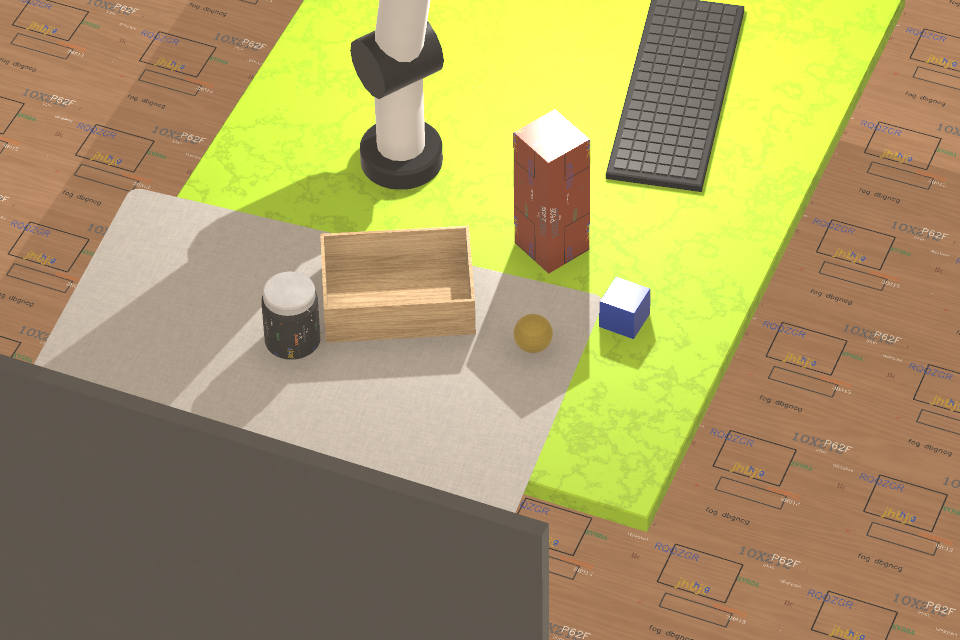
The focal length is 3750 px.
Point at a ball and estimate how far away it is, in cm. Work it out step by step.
Pixel: (533, 333)
Endpoints: (513, 333), (552, 333)
Apparent span = 552 − 513 = 39 px
Physical span ≈ 5.0 cm
Depth = focal length × physical span / apparent span = 3750 × 5.0 / 39 = 480.8 cm
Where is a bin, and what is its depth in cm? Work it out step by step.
Pixel: (398, 284)
Endpoints: (323, 288), (472, 279)
Apparent span = √((472 − 323)² + (288 − 279)²) = 149 px
Physical span ≈ 19.4 cm
Depth = focal length × physical span / apparent span = 3750 × 19.4 / 149 = 488.3 cm
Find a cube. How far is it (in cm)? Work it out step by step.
Pixel: (624, 307)
Endpoints: (615, 332), (633, 283)
Apparent span = √((633 − 615)² + (332 − 283)²) = 52 px
Physical span ≈ 6.7 cm
Depth = focal length × physical span / apparent span = 3750 × 6.7 / 52 = 483.2 cm
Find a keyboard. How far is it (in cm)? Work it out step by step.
Pixel: (675, 94)
Endpoints: (630, 81), (722, 103)
Apparent span = √((722 − 630)² + (103 − 81)²) = 95 px
Physical span ≈ 13.0 cm
Depth = focal length × physical span / apparent span = 3750 × 13.0 / 95 = 513.2 cm
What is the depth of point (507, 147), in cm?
505.3
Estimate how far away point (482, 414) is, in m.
4.73
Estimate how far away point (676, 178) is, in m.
4.99
